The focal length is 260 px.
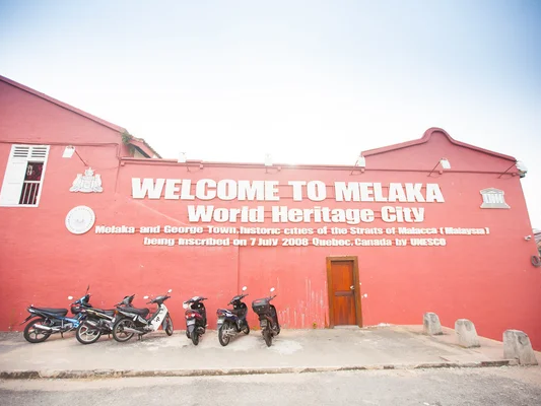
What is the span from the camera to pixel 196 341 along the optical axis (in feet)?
21.5

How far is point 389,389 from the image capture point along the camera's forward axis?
4432 mm

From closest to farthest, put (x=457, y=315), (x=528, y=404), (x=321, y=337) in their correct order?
(x=528, y=404) < (x=321, y=337) < (x=457, y=315)

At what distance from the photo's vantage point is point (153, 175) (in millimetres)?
9101

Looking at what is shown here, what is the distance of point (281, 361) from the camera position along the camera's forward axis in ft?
17.9

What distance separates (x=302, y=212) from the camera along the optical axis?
919cm

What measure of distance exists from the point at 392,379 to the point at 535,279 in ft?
27.0

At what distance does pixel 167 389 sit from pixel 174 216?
537 centimetres

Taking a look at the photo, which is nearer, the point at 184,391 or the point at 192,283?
the point at 184,391

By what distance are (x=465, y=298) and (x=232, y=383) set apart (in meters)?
8.41

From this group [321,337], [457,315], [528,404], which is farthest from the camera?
[457,315]

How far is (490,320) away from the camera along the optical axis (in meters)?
8.83

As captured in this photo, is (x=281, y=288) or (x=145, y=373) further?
(x=281, y=288)

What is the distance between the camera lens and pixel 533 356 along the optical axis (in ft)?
18.2

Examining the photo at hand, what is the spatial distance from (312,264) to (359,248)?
1763 millimetres

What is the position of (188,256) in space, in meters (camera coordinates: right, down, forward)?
(-2.67, 1.73, 8.50)

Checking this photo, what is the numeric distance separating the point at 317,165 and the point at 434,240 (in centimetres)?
488

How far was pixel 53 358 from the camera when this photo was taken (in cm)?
544

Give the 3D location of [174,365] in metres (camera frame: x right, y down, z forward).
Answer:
(-1.92, 3.24, 5.20)

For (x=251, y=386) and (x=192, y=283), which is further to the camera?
(x=192, y=283)

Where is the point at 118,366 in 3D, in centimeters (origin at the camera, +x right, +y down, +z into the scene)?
(-296, 319, 508)

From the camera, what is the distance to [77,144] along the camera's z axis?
9.03 metres

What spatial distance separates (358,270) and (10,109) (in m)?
13.2
